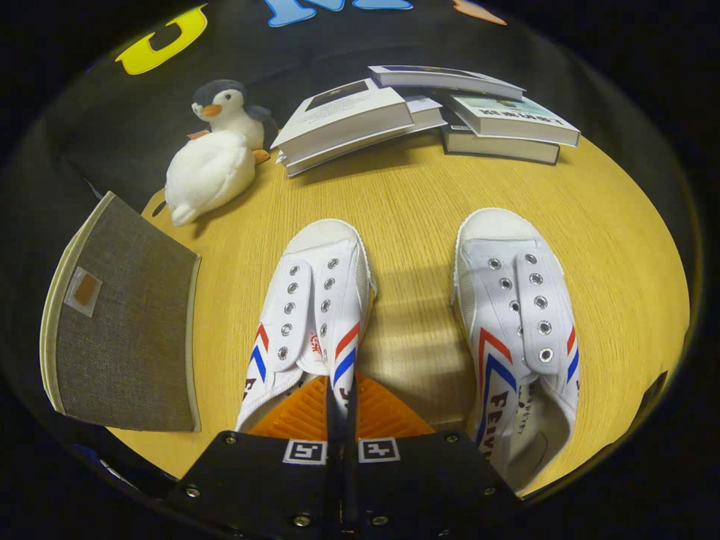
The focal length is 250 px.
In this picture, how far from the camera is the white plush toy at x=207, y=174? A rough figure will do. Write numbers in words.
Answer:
Eleven inches
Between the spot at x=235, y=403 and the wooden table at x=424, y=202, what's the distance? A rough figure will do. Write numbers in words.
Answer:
Twelve inches
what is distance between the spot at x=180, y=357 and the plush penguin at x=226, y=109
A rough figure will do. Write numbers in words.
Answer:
Eighteen inches
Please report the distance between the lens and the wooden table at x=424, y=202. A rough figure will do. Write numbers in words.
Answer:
Ten inches
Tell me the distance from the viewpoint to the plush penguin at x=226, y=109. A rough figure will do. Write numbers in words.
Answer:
Eleven inches
